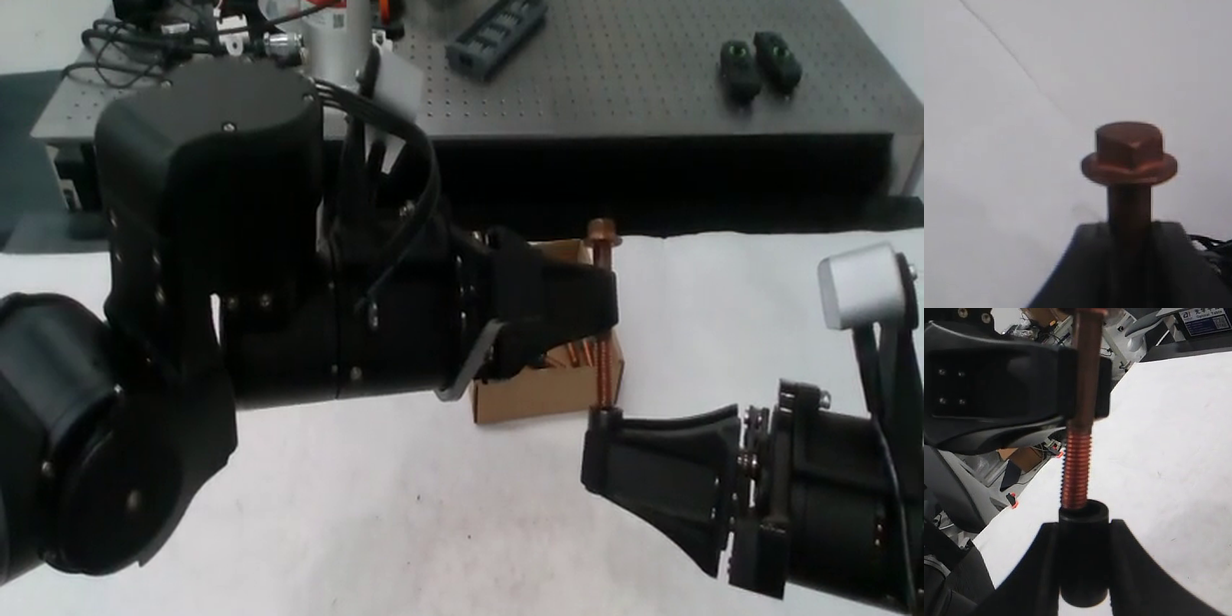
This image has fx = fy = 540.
For the spot at (1221, 84) and the copper bolt seen at (1130, 163), which is farther from the camera? Answer in JSON. Answer: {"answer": "spot at (1221, 84)"}
The spot at (1013, 17) vs the spot at (1013, 286): is the first one nearer the camera? Answer in JSON. Answer: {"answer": false}
The spot at (1013, 286) and the copper bolt seen at (1130, 163): distance, in mm? Answer in JSON. Answer: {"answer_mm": 419}
